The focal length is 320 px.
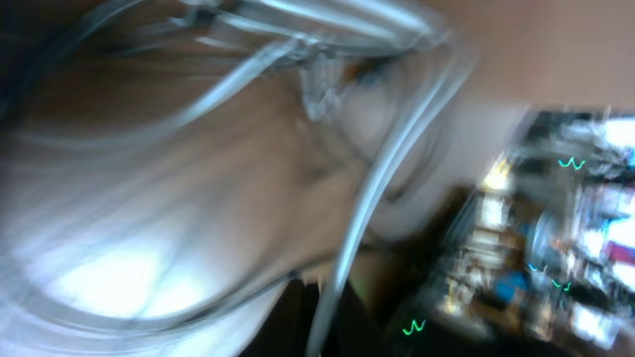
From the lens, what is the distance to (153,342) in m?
0.152

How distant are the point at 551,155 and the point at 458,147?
220.6cm

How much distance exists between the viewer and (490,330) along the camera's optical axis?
25.5 cm

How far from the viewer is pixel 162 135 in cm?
13.7

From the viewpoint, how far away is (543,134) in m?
2.276

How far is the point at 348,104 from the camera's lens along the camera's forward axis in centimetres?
22.4

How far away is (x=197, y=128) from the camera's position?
14.8 centimetres

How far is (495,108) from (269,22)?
0.417m

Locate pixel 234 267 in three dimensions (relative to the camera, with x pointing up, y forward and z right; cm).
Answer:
(-4.9, 17.9, -4.7)

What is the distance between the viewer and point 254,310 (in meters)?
0.197

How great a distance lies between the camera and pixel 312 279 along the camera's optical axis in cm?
23.2

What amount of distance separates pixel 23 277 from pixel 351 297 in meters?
0.117

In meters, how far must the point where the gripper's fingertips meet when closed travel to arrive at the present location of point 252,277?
0.105

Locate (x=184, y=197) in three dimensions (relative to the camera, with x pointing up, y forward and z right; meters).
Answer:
(-0.009, 0.149, -0.063)

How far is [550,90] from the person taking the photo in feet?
1.976

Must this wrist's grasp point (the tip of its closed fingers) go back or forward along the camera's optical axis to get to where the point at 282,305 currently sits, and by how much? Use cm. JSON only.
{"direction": "back", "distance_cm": 2.3}

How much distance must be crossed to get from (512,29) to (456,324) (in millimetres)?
417

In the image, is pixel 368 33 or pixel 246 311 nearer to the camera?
pixel 246 311

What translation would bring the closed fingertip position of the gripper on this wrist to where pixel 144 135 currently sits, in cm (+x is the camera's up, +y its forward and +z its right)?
(5.2, 3.6, -7.1)

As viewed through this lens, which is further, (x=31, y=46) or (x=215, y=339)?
(x=215, y=339)

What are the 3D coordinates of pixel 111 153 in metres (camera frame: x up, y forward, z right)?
(0.010, 0.124, -0.081)

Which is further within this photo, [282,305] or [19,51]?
[19,51]

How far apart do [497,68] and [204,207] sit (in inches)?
17.54

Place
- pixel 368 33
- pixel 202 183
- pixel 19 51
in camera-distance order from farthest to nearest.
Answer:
1. pixel 368 33
2. pixel 202 183
3. pixel 19 51

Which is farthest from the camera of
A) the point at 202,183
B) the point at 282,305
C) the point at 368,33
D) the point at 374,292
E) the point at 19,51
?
the point at 374,292

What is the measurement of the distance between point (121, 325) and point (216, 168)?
81mm

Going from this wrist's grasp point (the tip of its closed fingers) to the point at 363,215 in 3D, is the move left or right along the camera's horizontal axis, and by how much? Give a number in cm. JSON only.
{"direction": "right", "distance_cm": 3.7}
